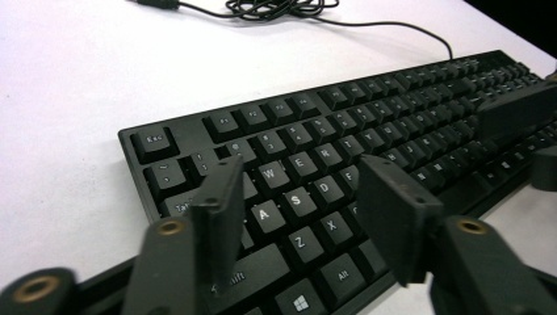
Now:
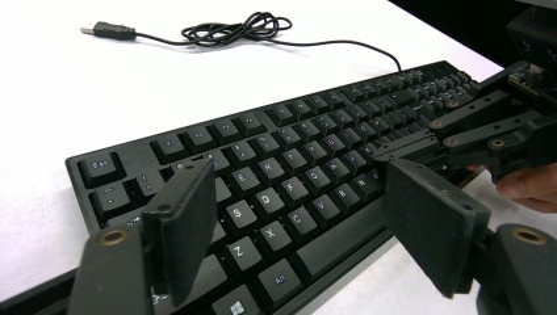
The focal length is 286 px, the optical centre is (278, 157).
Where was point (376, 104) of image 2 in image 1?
[432, 93]
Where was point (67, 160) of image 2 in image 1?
[120, 132]
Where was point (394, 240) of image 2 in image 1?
hidden
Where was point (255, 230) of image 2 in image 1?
[313, 220]
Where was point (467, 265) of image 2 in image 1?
on the gripper
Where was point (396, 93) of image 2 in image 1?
[451, 83]
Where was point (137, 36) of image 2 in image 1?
[180, 5]
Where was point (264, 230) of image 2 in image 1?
[325, 221]
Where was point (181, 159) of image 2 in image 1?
[236, 139]
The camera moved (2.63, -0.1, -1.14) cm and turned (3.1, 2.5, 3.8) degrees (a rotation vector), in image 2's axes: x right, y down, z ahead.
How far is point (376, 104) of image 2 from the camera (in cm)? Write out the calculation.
Same point in image 1: (432, 93)
Lens distortion: small
Without the rotation = (432, 93) rotated by (-3.1, -2.5, -3.8) degrees = (411, 101)
Parallax in x = 411 - 376 = 35 px
Pixels from centre = 411 - 278 = 133 px
Depth = (focal length * move right - pixels from centre * move ahead) / parallax = (286 * 2.63 - 133 * (-1.14)) / 35 = (752.18 - (-151.62)) / 35 = 903.8 / 35 = 25.8 cm
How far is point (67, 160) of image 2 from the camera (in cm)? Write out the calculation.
Same point in image 1: (120, 132)
Lens distortion: small
Without the rotation = (120, 132) rotated by (-3.1, -2.5, -3.8) degrees = (103, 158)
Parallax in x = 103 - 67 = 36 px
Pixels from centre = 103 - 278 = -175 px
Depth = (focal length * move right - pixels from centre * move ahead) / parallax = (286 * 2.63 - (-175) * (-1.14)) / 36 = (752.18 - 199.5) / 36 = 552.68 / 36 = 15.4 cm
